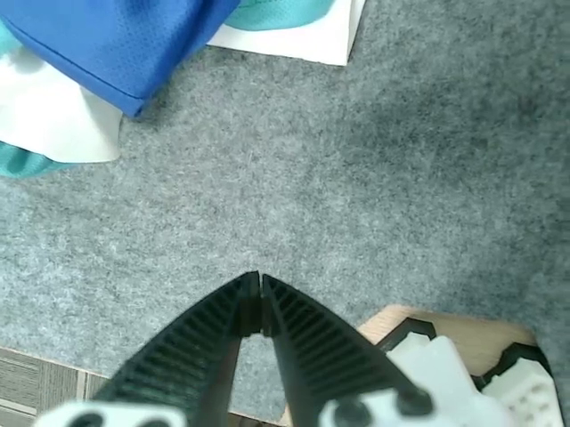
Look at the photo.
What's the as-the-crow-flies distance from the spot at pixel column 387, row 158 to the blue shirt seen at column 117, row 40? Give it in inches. 4.9in.
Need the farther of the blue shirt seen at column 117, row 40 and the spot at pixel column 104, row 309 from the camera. The spot at pixel column 104, row 309.
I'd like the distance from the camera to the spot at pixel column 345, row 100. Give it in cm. 18.7cm.
